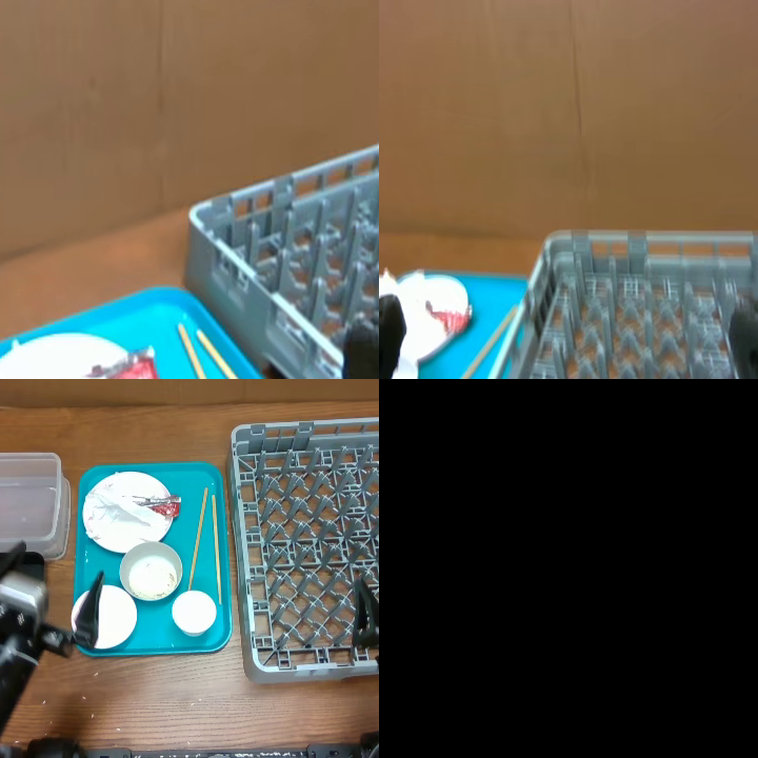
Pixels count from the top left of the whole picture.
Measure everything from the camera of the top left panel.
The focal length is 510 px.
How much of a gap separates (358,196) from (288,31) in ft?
0.826

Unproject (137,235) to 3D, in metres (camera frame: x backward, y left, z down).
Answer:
(-0.756, 0.080, 0.068)

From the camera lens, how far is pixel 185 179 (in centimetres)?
78.7

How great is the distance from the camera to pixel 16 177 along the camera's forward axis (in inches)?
25.37

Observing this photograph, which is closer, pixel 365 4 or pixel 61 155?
pixel 61 155

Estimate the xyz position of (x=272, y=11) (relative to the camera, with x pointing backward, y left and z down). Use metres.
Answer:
(-0.712, -0.113, -0.247)

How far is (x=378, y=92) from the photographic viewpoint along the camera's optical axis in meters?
0.895

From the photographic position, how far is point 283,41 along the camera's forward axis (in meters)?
0.746

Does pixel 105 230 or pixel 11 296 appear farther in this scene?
pixel 105 230

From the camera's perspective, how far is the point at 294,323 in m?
0.506

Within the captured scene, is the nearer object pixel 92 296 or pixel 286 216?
pixel 92 296

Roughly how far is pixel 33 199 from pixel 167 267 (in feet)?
0.672

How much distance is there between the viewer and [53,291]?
0.651 meters

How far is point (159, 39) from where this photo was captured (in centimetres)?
64.7

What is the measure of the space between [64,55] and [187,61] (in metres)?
0.174

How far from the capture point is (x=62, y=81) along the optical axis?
0.610 metres

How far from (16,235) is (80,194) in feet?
0.349
